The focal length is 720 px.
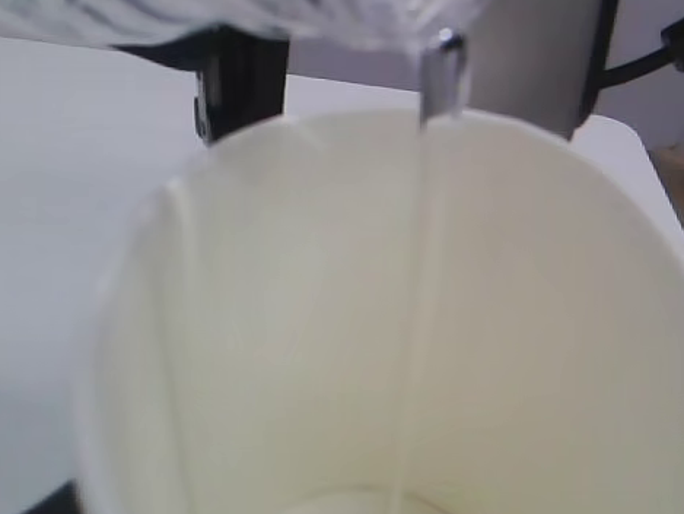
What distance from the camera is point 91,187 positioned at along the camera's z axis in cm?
40.2

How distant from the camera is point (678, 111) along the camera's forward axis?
2.247m

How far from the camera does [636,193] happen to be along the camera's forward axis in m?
0.444

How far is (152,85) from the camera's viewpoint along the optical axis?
20.27 inches

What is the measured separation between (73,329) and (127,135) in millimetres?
178

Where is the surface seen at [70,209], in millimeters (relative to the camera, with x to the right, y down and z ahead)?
(-142, -25, 384)

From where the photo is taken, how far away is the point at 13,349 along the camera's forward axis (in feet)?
0.986

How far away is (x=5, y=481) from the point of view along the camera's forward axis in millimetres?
251

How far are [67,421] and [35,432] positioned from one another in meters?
0.011

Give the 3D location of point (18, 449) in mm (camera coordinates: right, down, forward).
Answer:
(-114, 68, 261)

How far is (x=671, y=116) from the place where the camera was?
225.9 cm

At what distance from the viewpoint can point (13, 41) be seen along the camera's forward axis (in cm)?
56.0

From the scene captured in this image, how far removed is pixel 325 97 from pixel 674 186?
6.387ft

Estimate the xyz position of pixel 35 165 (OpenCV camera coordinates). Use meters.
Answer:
(-0.173, -0.052, 0.416)

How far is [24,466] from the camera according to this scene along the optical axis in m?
0.256
